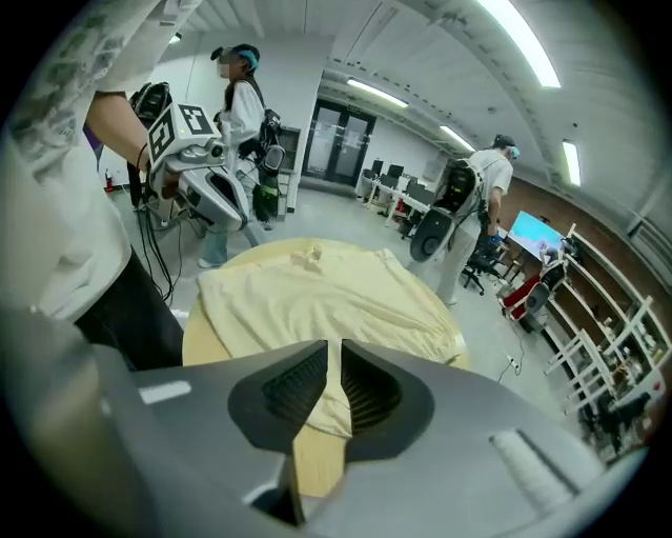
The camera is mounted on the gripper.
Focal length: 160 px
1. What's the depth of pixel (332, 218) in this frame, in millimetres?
~2820 mm.
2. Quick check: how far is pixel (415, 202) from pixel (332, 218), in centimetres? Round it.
~146 cm.
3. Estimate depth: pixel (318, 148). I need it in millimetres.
~4083 mm.
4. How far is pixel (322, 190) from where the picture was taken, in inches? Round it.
~176 in.
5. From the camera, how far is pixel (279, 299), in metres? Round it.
~0.29 m.
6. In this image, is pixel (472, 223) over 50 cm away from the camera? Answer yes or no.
Yes.
